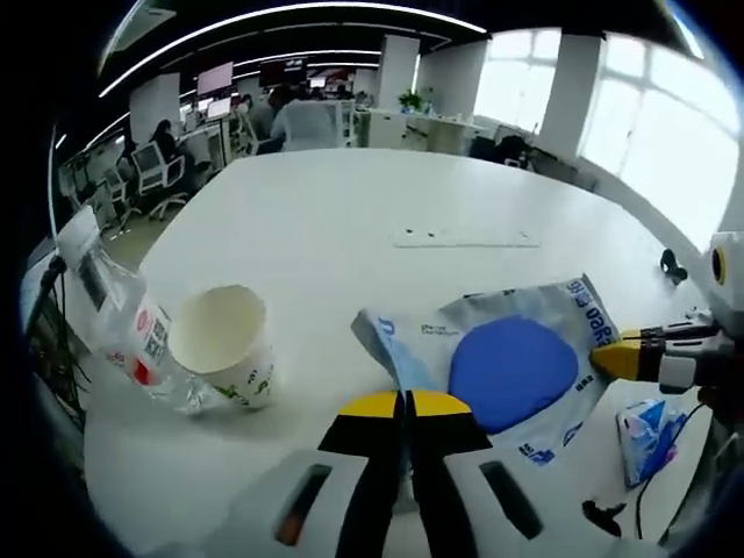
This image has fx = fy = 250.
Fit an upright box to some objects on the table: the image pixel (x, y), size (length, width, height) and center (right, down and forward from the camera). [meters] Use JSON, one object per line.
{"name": "white paper cup", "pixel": [219, 335], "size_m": [0.073, 0.072, 0.080], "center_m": [-0.105, 0.057, 0.156]}

